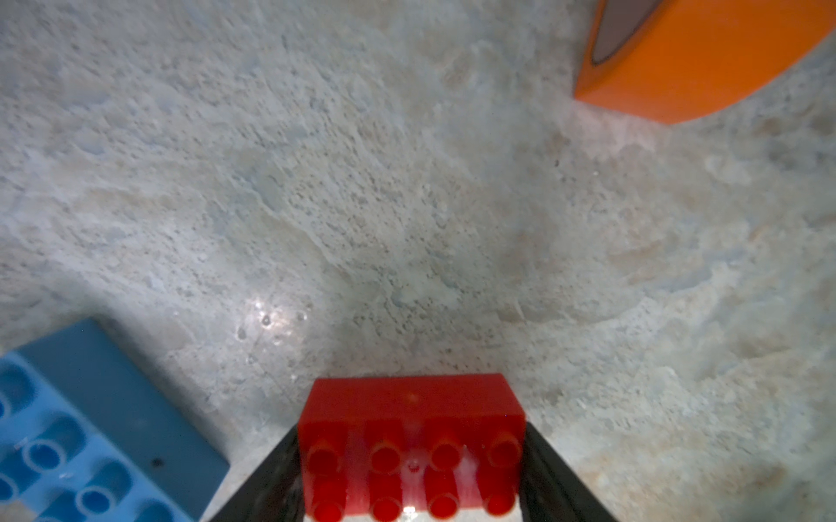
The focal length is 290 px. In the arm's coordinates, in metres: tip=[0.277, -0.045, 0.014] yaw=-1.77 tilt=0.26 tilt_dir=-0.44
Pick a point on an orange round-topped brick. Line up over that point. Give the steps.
Orange round-topped brick: at (706, 54)
Going straight down, the gripper lands at: (413, 432)
Offset right in the picture ≈ 0.061 m
Offset up in the picture ≈ 0.097 m
Picture right, in the arm's axes = (cos(yaw), sin(yaw)) = (cos(-1.77), sin(-1.77)) = (-0.198, -0.980)
Picture up, in the arm's axes = (-sin(yaw), cos(yaw)) = (0.980, -0.198)
Move = offset right × picture right + offset up × picture up = 0.061 × (-0.198, -0.980) + 0.097 × (0.980, -0.198) = (0.083, -0.079) m
New position = tip + move = (0.277, -0.045) + (0.083, -0.079) = (0.360, -0.124) m
Distance to move = √(0.083² + (-0.079)²) = 0.115 m
Lined up to begin with (within 0.02 m)? 0.115 ≥ 0.02, so no
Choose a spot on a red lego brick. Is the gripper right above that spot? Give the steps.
Red lego brick: at (412, 434)
Going straight down, the gripper lands at: (413, 432)
Offset right in the picture ≈ -0.001 m
Offset up in the picture ≈ 0.010 m
Picture right, in the arm's axes = (cos(yaw), sin(yaw)) = (cos(-1.77), sin(-1.77)) = (-0.198, -0.980)
Picture up, in the arm's axes = (-sin(yaw), cos(yaw)) = (0.980, -0.198)
Move = offset right × picture right + offset up × picture up = -0.001 × (-0.198, -0.980) + 0.010 × (0.980, -0.198) = (0.010, -0.001) m
New position = tip + move = (0.277, -0.045) + (0.010, -0.001) = (0.287, -0.046) m
Distance to move = √(0.010² + (-0.001)²) = 0.010 m
Lined up (within 0.02 m)? 0.010 < 0.02, so yes
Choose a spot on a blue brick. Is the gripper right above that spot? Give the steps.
Blue brick: at (91, 429)
Going straight down, the gripper lands at: (413, 432)
Offset right in the picture ≈ -0.088 m
Offset up in the picture ≈ 0.012 m
Picture right, in the arm's axes = (cos(yaw), sin(yaw)) = (cos(-1.77), sin(-1.77)) = (-0.198, -0.980)
Picture up, in the arm's axes = (-sin(yaw), cos(yaw)) = (0.980, -0.198)
Move = offset right × picture right + offset up × picture up = -0.088 × (-0.198, -0.980) + 0.012 × (0.980, -0.198) = (0.029, 0.084) m
New position = tip + move = (0.277, -0.045) + (0.029, 0.084) = (0.306, 0.039) m
Distance to move = √(0.029² + 0.084²) = 0.089 m
Lined up (within 0.02 m)? 0.089 ≥ 0.02, so no
